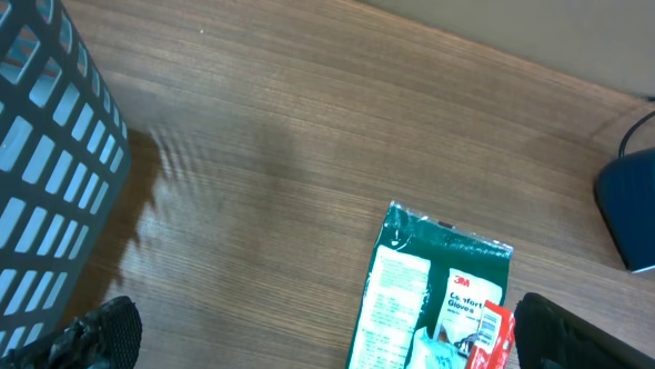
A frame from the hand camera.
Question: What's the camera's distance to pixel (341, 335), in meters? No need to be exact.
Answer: 0.32 meters

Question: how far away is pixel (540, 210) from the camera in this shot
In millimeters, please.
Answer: 390 millimeters

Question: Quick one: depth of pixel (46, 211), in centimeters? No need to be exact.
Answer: 22 centimeters

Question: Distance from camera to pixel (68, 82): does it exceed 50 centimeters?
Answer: nope

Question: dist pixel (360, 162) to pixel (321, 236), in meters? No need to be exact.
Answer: 0.09 meters

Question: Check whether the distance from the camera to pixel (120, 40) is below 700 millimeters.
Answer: yep

